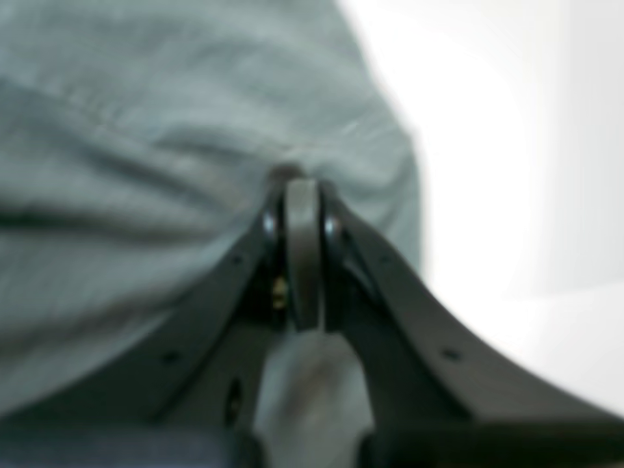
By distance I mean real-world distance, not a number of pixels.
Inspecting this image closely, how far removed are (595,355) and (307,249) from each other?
0.15 metres

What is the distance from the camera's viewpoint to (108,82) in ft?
0.40

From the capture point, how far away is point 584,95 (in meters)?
0.19

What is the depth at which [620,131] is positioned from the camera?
191 mm

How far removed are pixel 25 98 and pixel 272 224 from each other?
0.307ft

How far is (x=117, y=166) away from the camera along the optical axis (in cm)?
11.8

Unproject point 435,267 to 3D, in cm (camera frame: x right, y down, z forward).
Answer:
(4.9, 1.3, 14.1)

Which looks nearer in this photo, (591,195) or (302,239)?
(302,239)

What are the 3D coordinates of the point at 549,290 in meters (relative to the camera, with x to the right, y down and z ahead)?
(0.106, 0.025, 0.157)

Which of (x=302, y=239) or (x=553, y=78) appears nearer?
(x=302, y=239)

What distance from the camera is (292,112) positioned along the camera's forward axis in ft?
0.44

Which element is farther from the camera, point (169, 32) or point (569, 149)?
point (569, 149)

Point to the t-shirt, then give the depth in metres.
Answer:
(61, 162), 0.115 metres

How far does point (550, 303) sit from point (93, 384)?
0.566ft

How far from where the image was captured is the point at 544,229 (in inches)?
6.40

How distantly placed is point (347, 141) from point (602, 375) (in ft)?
0.51

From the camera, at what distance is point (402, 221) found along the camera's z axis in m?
0.14

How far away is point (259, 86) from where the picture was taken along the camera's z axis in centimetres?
13.3
